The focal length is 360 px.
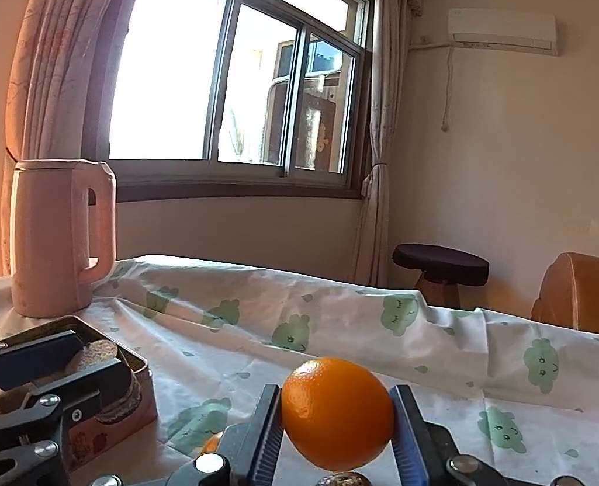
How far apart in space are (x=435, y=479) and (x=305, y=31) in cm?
216.2

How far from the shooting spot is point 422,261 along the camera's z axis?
1.94 meters

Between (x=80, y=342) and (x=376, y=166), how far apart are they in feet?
7.61

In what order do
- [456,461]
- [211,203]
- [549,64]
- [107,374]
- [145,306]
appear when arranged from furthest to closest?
1. [549,64]
2. [211,203]
3. [145,306]
4. [107,374]
5. [456,461]

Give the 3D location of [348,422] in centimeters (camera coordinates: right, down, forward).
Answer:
(1.3, 5.0, 9.1)

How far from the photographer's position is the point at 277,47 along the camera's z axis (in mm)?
1761

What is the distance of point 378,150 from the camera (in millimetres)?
2291

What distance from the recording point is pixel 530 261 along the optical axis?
2004 mm

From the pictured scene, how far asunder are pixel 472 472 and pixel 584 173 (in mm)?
2485

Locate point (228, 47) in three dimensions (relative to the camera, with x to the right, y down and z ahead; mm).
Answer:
(-341, -915, 1462)

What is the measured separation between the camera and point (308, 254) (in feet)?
6.88

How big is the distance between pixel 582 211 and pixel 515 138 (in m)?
0.65

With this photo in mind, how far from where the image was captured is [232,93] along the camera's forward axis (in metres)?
1.61

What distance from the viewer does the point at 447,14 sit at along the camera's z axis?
207.9 cm

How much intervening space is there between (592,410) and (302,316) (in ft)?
1.17

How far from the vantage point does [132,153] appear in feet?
4.21

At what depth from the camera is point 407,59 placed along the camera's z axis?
242.4 centimetres

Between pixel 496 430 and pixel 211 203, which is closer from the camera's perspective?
pixel 496 430

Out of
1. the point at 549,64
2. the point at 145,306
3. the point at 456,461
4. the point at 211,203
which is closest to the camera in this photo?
the point at 456,461

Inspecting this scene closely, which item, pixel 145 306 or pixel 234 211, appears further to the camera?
pixel 234 211

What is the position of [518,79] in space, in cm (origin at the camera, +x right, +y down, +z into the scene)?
(143.9, -120.3, 194.8)

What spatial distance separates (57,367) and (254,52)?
72.61 inches

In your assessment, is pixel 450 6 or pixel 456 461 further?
pixel 450 6
